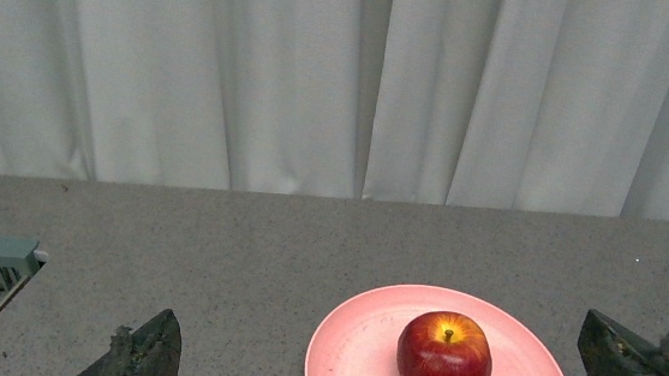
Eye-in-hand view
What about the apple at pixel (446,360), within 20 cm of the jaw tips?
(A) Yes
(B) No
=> B
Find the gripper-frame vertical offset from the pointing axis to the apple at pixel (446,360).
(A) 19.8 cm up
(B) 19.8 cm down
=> B
